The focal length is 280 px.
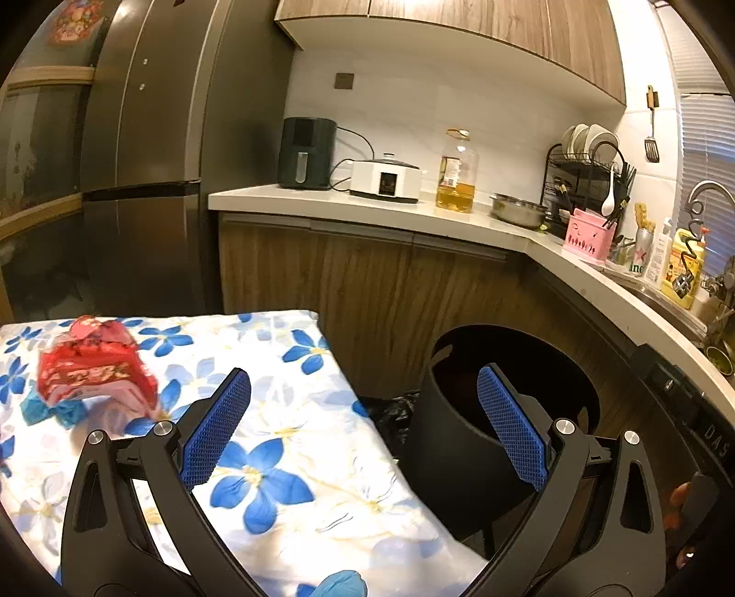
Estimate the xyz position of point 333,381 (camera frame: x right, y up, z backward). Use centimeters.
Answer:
(-4.0, -11.4, -34.7)

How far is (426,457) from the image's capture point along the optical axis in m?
0.251

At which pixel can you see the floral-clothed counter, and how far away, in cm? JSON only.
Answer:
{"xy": [294, 459], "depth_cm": 22.4}

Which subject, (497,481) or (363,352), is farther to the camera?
(363,352)

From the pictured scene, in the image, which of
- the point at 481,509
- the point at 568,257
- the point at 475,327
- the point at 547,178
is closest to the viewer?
the point at 481,509

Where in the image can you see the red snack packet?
(94, 368)

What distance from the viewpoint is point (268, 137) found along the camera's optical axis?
40.35 inches

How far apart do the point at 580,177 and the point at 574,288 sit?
103.9 centimetres

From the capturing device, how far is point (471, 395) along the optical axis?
15.59 inches

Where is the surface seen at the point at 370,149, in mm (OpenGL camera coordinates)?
(26, 643, -1149)

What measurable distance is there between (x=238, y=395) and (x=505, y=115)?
57.62 inches

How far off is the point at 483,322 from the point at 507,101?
1.070 meters

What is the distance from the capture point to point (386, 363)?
0.940 meters

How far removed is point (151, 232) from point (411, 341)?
919 millimetres

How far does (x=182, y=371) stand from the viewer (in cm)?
28.9

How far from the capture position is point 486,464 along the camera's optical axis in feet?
0.620

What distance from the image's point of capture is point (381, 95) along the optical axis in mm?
1050

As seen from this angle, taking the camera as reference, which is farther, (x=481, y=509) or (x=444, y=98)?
(x=444, y=98)

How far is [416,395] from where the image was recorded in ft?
3.044
